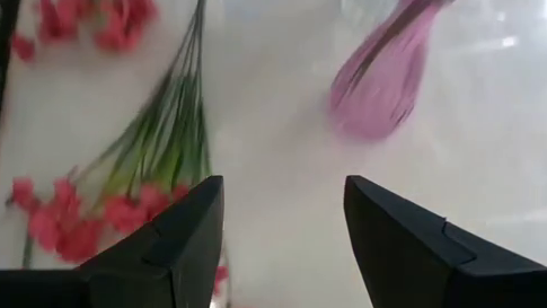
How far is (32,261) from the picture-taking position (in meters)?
0.280

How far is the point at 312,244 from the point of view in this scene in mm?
304

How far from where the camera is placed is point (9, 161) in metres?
0.312

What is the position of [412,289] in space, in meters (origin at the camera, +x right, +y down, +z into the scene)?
(0.027, 0.026, 0.074)

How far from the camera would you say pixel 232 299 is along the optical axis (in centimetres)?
28.7

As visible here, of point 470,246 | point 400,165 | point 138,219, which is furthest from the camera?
point 400,165

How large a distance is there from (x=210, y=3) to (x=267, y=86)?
4.99 inches

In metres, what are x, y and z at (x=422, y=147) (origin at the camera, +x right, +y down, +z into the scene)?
(0.135, -0.007, 0.336)

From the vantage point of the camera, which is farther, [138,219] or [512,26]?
[512,26]

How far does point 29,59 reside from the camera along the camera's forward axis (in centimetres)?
36.1

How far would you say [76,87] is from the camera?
0.353m

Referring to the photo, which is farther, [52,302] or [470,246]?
[470,246]

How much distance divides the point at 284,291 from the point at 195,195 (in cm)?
22.5

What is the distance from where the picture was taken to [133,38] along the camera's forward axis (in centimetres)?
34.7

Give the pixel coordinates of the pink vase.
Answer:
[385, 90]

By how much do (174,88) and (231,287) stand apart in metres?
0.185

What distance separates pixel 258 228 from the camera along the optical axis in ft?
1.008

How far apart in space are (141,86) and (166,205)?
13.4cm
